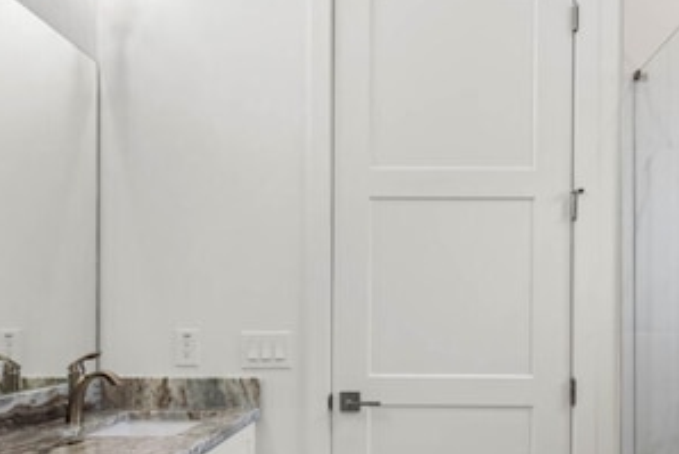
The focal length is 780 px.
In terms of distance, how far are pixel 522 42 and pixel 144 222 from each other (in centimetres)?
139

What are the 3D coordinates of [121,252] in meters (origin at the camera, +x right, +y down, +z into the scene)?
(-0.72, 0.09, 2.67)

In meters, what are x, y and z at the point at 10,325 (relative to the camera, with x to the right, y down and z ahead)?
(-0.90, 0.28, 2.19)

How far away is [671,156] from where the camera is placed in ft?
7.28

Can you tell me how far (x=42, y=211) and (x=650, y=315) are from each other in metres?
1.85

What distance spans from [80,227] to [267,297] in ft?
2.06

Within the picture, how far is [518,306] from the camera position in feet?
8.27

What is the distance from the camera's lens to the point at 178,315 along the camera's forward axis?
263 cm

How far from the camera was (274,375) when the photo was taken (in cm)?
257

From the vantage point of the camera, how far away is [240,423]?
7.61ft

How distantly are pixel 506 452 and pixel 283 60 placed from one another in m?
1.50

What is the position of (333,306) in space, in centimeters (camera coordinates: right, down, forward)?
(-2, 27, 258)

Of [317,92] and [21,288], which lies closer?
[21,288]

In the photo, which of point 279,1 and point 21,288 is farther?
point 279,1

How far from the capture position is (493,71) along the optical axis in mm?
2607

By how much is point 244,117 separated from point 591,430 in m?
1.55

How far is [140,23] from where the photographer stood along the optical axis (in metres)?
2.74

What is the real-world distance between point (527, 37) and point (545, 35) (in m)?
0.06

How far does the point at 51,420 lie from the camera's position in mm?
2359

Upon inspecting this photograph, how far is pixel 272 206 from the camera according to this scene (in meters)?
2.63
